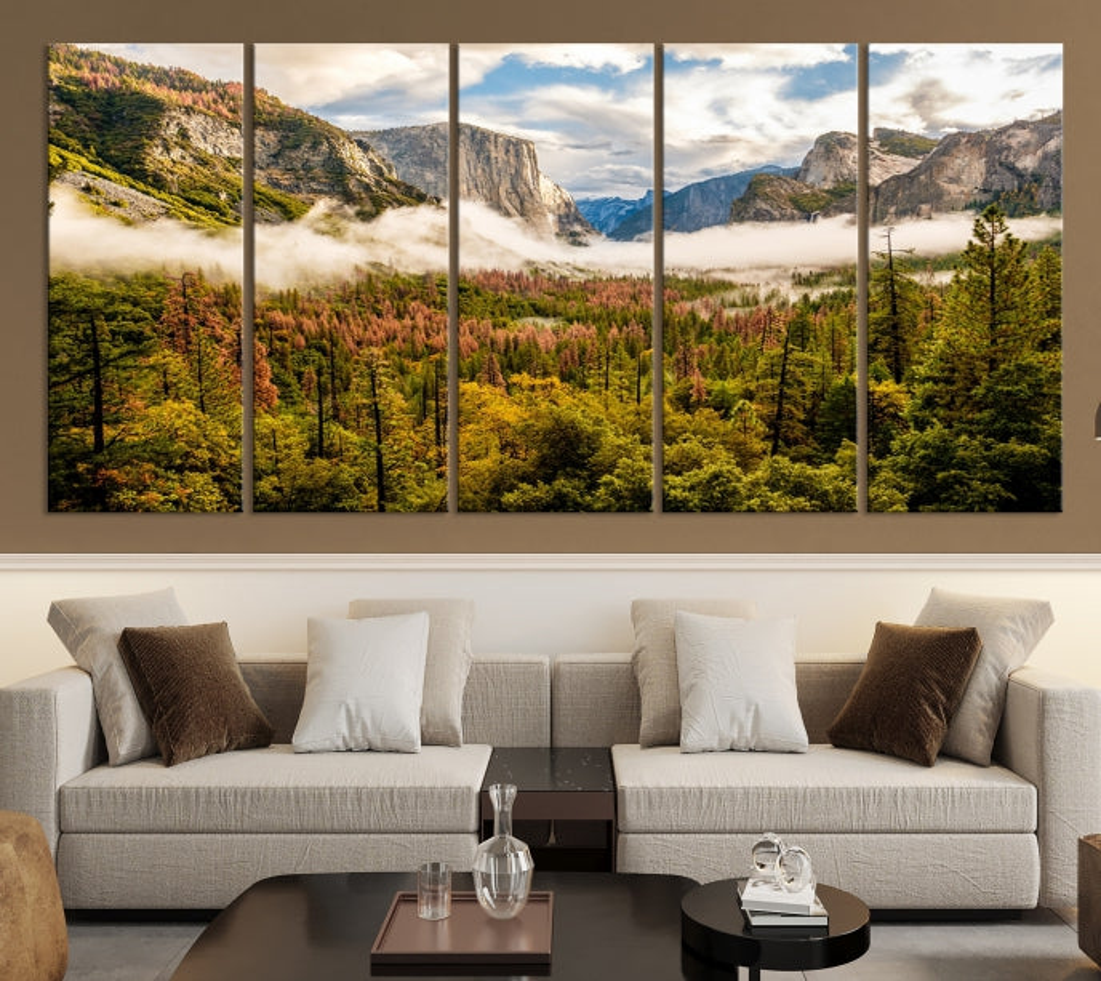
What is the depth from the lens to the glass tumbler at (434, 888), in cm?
275.6
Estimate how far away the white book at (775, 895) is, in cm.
268.6
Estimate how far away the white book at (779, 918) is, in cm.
264.8
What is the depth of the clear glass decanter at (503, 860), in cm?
271.5
